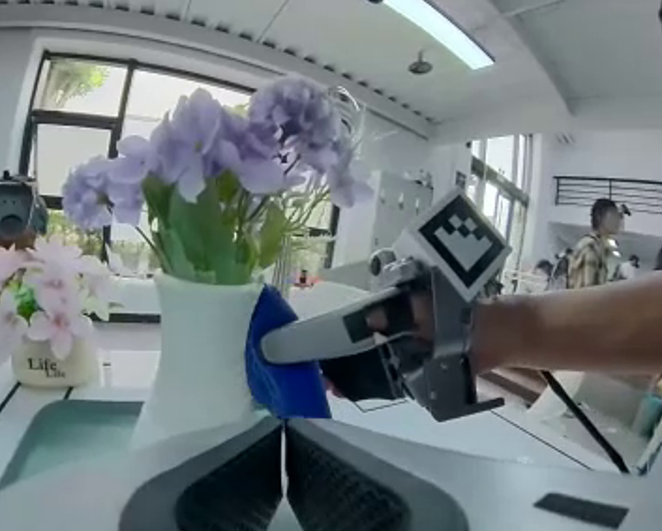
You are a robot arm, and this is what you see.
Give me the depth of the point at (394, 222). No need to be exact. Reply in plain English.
The depth of the point at (394, 222) is 3.24 meters.

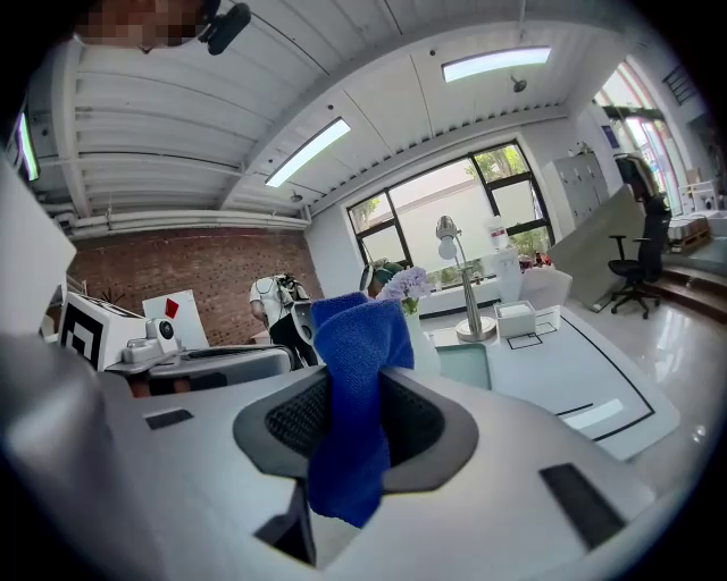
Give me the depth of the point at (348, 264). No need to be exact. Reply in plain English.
The depth of the point at (348, 264) is 3.49 meters.

